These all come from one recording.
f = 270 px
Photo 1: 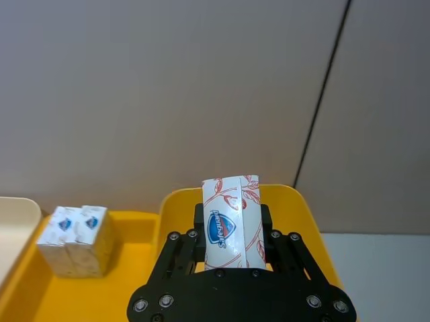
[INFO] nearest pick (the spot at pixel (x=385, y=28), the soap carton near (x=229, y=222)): The soap carton near (x=229, y=222).
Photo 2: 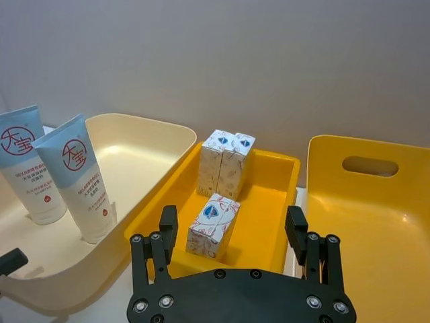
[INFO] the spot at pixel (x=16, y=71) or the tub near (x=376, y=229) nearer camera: The tub near (x=376, y=229).
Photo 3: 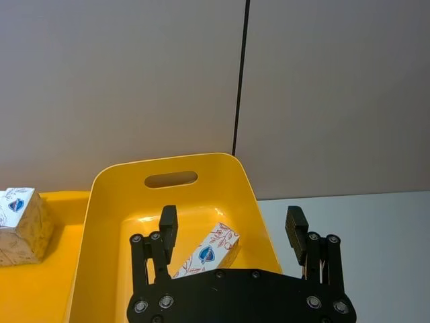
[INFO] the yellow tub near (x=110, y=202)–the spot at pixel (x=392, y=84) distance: 40.8 centimeters.
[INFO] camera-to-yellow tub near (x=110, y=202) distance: 38.5 centimeters.
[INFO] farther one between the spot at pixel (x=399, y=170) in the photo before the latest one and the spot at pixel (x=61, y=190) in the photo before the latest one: The spot at pixel (x=399, y=170) in the photo before the latest one.
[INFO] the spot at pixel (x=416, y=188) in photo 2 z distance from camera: 40.2 centimeters.
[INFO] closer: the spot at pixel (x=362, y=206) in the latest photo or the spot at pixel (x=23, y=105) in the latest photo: The spot at pixel (x=23, y=105) in the latest photo.
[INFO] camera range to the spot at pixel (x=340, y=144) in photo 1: 33.7 centimeters.
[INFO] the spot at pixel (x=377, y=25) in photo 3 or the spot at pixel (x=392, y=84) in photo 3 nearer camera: The spot at pixel (x=377, y=25) in photo 3.
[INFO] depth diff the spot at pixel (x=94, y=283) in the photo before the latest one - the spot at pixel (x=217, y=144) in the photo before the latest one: -10.3 centimeters.
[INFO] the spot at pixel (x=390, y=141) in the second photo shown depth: 39.0 centimeters.
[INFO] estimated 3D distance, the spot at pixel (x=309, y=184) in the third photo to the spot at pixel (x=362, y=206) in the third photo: 11.0 centimeters.
